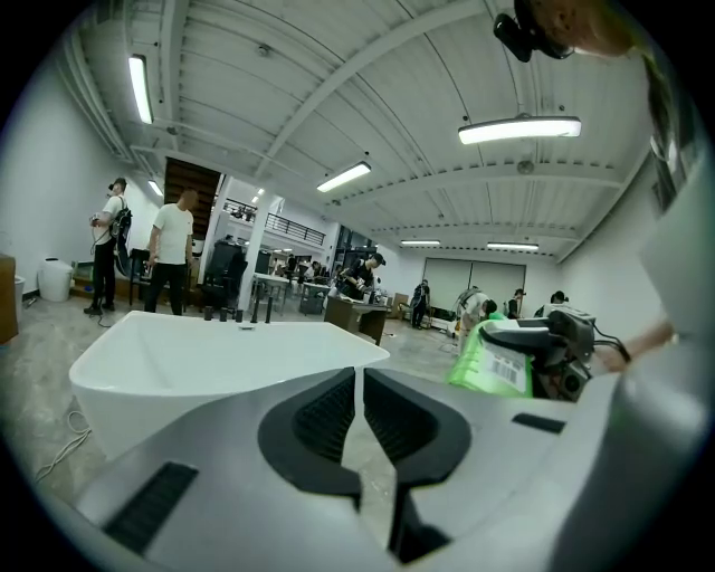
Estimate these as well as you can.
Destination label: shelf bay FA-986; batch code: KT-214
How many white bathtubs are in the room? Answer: There is one white bathtub.
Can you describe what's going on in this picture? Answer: A wide fisheye view from a gripper with black jaws shows a large indoor workspace where several people stand or work, some wearing backpacks, under bright ceiling lights.
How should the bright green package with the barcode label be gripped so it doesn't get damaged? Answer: Gently, without squeezing hard
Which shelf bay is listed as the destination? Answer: The destination is shelf bay FA-986.
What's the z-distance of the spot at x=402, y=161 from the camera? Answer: ~7.2 feet
